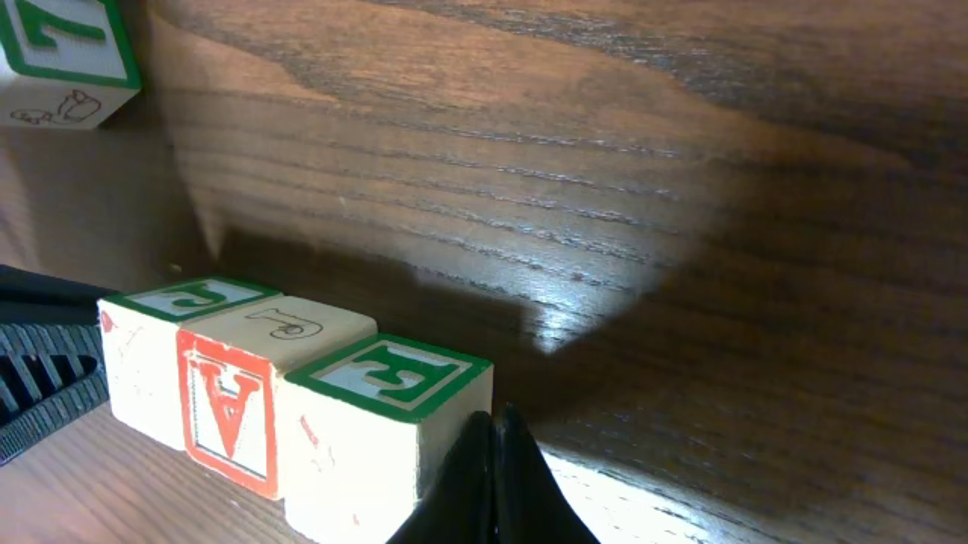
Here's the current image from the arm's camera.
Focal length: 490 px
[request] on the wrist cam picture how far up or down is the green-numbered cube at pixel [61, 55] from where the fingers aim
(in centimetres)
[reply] 6.9 cm up
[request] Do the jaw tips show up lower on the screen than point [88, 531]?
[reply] no
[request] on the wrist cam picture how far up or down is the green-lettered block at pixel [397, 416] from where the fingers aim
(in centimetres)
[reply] 1.5 cm up
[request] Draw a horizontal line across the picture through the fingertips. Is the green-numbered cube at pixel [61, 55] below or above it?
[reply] above
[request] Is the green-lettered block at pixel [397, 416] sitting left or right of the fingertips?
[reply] left
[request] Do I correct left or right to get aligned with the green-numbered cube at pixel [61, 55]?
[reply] left
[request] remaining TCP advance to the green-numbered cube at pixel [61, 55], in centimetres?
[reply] roughly 6.1 cm
